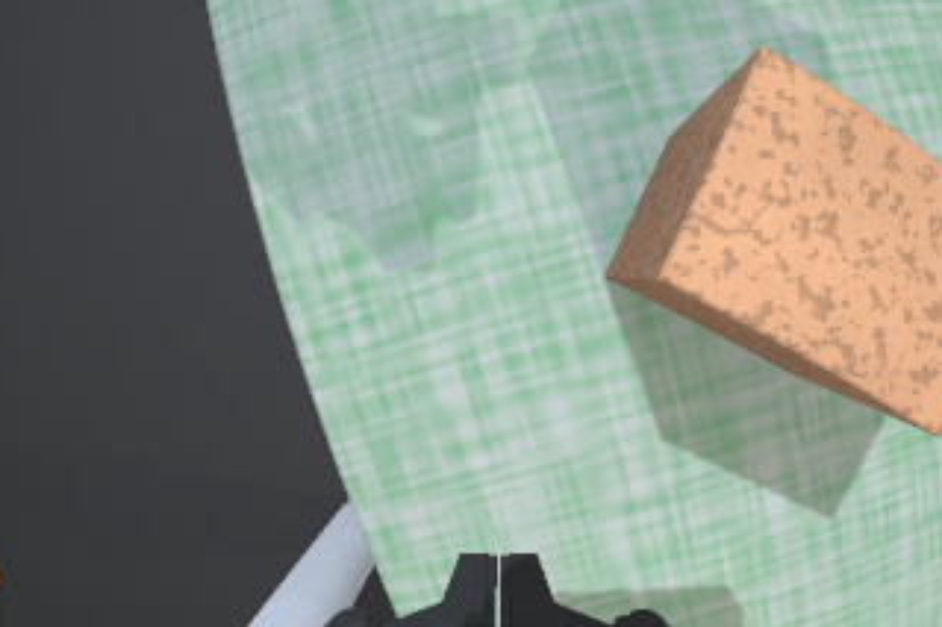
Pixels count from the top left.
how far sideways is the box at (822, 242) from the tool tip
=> Right 6.6 cm
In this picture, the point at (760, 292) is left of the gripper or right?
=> Right
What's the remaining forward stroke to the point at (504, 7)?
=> 11.2 cm
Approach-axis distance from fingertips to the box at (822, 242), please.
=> 0.9 cm
